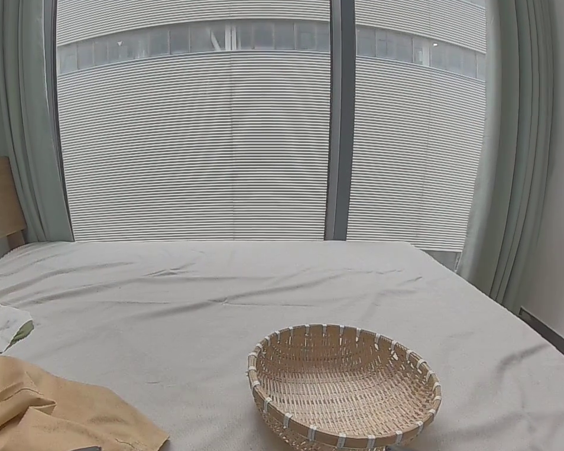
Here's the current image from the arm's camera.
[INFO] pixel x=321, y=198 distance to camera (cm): 157.5
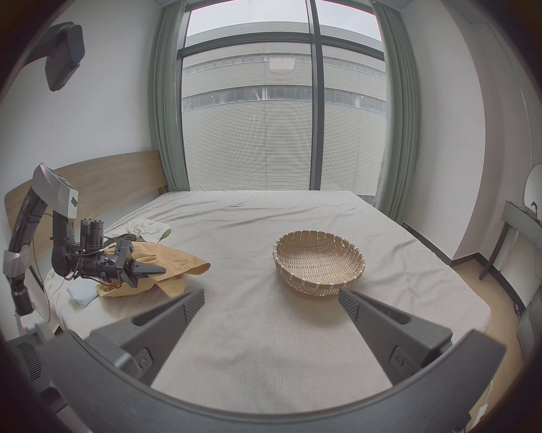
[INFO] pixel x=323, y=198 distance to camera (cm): 115.8
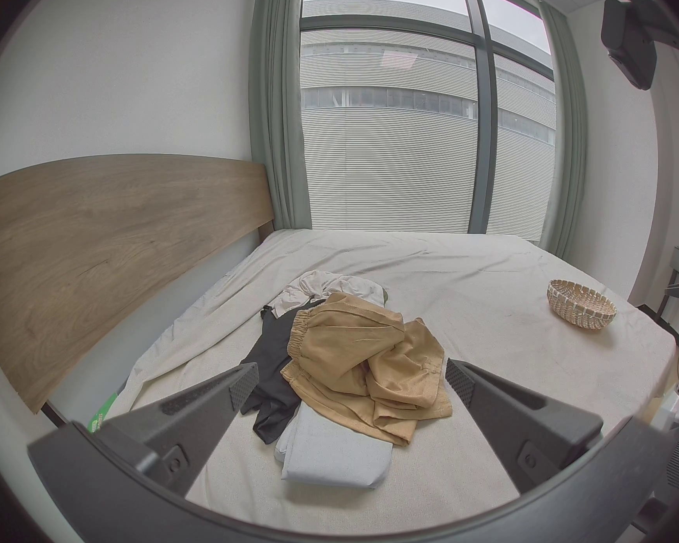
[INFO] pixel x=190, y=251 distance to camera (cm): 61.1
